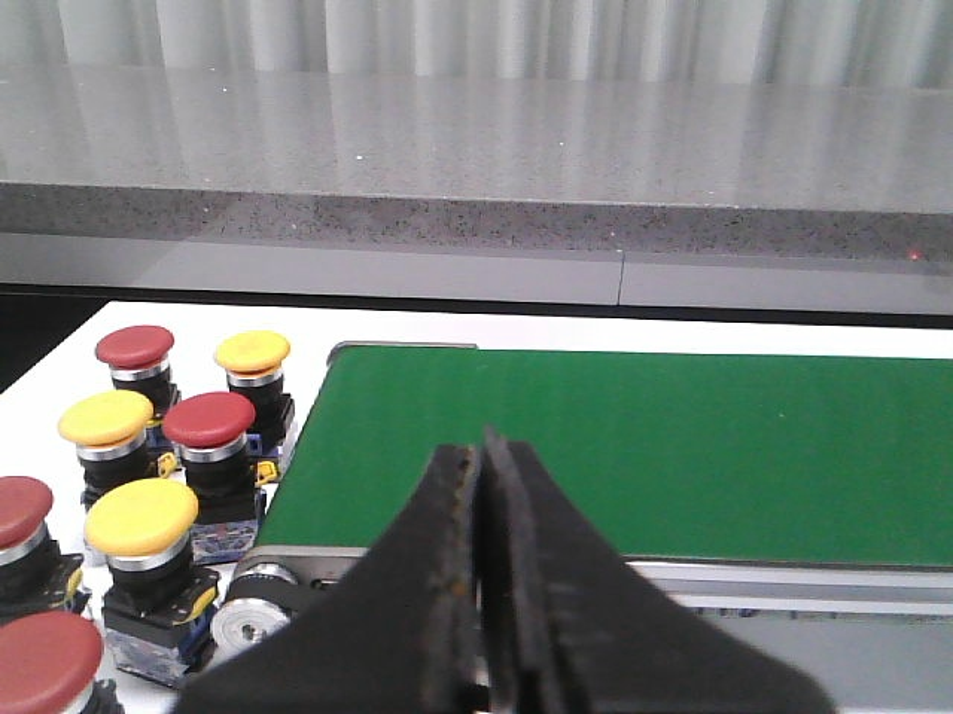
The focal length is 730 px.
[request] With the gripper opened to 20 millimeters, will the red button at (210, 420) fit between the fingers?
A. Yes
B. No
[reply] B.
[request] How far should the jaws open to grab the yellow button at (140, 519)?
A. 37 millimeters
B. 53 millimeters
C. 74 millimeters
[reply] A.
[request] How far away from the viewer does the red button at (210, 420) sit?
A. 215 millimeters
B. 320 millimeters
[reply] B.
